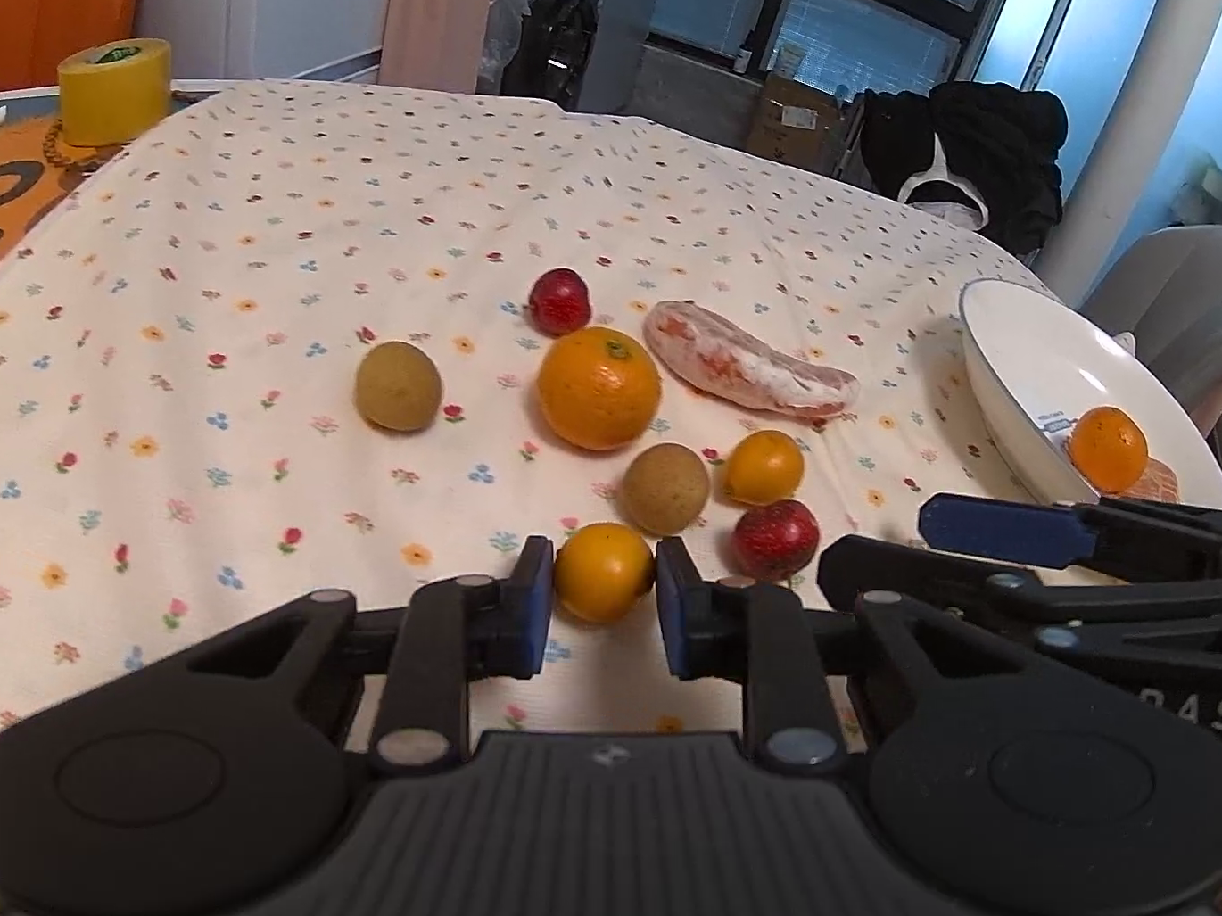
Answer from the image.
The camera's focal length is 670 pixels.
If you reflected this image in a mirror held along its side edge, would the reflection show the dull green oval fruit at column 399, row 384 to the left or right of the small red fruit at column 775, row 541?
right
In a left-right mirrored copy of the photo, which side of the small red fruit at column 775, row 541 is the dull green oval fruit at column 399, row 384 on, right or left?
right
